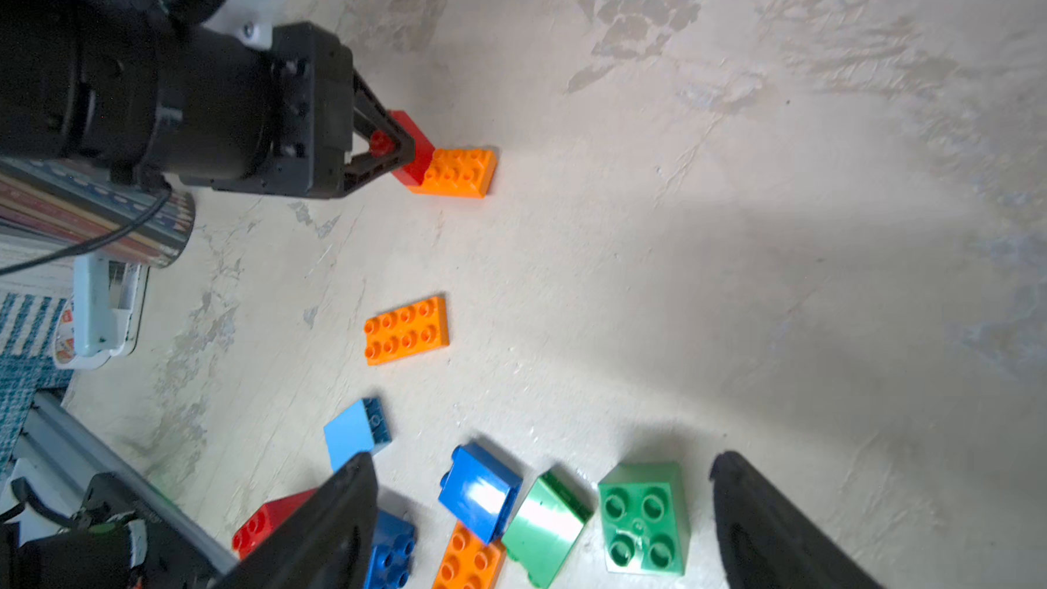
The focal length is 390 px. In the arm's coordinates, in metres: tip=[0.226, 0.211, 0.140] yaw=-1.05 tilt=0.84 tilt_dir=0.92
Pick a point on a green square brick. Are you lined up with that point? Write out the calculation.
Green square brick: at (644, 517)
Where the gripper would land, going straight down: (643, 432)
Offset right in the picture ~ 0.005 m
Offset up in the picture ~ -0.028 m
Picture right, in the arm's axes = (cos(yaw), sin(yaw)) = (cos(-1.05), sin(-1.05)) = (0.498, -0.867)
Picture up, in the arm's axes = (-sin(yaw), cos(yaw)) = (0.867, 0.498)
Move = offset right * picture right + offset up * picture up = 0.005 * (0.498, -0.867) + (-0.028) * (0.867, 0.498) = (-0.022, -0.018) m
New position = tip + move = (0.226, 0.211) + (-0.022, -0.018) = (0.204, 0.193) m
Distance to move = sqrt((-0.022)**2 + (-0.018)**2) = 0.028 m
Lined up (within 0.02 m)? 0.028 >= 0.02, so no
